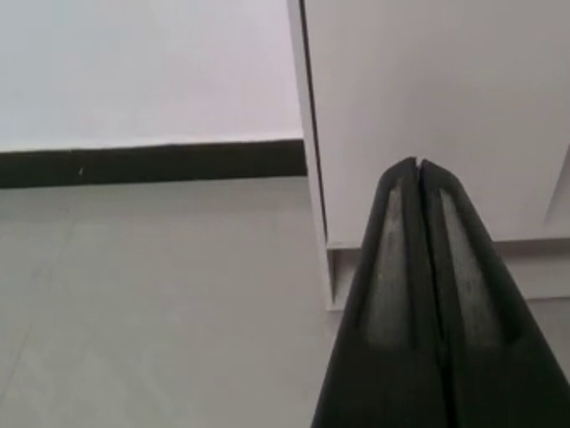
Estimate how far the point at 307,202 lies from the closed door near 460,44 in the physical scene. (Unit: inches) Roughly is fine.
About 14 in apart.
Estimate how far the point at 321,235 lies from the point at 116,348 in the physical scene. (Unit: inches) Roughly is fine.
About 10 in apart.
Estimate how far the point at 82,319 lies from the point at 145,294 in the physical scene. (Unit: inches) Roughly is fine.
About 3 in apart.
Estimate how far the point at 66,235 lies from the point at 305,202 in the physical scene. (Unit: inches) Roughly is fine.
About 11 in apart.
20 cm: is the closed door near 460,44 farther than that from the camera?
Yes.
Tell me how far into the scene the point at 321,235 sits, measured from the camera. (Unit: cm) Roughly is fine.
Estimated at 50 cm.
